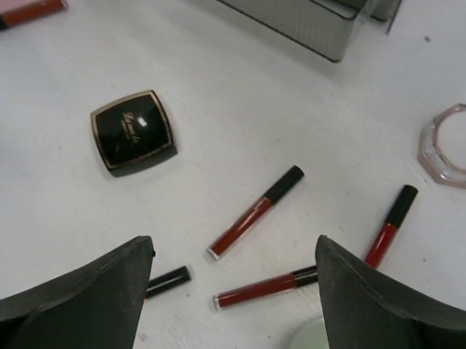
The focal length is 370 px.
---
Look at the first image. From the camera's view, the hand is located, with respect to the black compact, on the right.
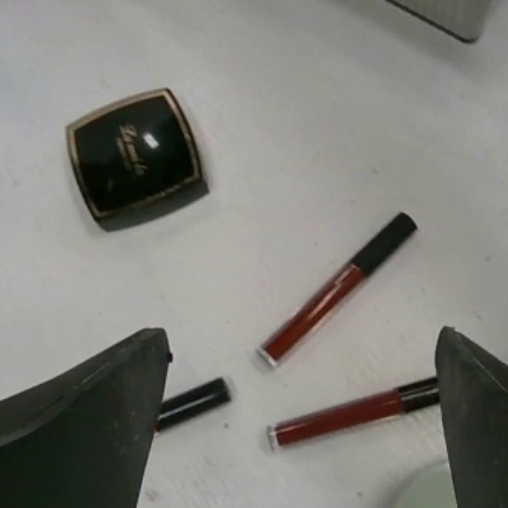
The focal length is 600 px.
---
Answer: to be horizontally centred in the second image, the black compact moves right.
